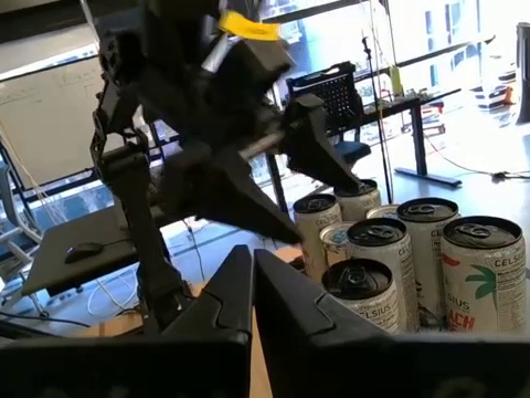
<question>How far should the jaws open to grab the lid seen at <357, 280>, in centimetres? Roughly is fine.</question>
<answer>I'd say 5 centimetres.</answer>
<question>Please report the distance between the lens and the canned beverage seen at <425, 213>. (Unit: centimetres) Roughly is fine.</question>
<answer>Roughly 34 centimetres.</answer>
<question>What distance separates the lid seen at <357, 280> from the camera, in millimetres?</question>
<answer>286 millimetres or so.</answer>
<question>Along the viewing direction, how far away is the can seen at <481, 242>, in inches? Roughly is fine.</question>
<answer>The can seen at <481, 242> sits about 11 inches away.</answer>
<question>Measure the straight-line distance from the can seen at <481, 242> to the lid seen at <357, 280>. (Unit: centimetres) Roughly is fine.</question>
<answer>About 10 centimetres.</answer>
